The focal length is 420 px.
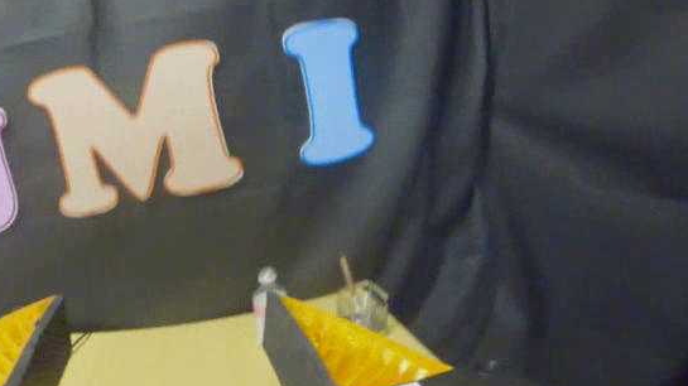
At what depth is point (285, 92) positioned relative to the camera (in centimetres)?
77.6

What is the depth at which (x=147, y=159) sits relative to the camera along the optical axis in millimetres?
682

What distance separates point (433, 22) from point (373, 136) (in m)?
0.341

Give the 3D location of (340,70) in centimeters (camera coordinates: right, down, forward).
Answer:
(0.3, -28.4, 81.3)

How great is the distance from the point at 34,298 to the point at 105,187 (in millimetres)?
342

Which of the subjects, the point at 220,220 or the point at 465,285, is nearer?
the point at 220,220

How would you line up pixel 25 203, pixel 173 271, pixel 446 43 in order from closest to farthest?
pixel 25 203, pixel 173 271, pixel 446 43

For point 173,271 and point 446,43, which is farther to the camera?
point 446,43

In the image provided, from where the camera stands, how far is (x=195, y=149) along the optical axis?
716 millimetres

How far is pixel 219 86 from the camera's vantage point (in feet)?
2.350

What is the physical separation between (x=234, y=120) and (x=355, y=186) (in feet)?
1.003

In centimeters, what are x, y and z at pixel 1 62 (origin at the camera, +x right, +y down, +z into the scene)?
(-63.7, -28.1, 52.4)

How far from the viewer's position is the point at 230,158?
2.459 ft

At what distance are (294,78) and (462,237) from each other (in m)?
0.616

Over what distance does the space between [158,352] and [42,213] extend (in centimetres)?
39.5

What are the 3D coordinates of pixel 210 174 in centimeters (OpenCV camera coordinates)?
(-25.5, -3.9, 73.9)

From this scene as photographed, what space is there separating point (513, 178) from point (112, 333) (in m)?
0.987

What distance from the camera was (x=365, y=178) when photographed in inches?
34.67

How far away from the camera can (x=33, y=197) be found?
605mm

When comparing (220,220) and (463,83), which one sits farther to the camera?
(463,83)

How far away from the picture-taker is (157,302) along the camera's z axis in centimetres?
76.0

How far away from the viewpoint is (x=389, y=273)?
0.963 m

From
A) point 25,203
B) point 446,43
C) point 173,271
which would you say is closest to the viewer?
point 25,203
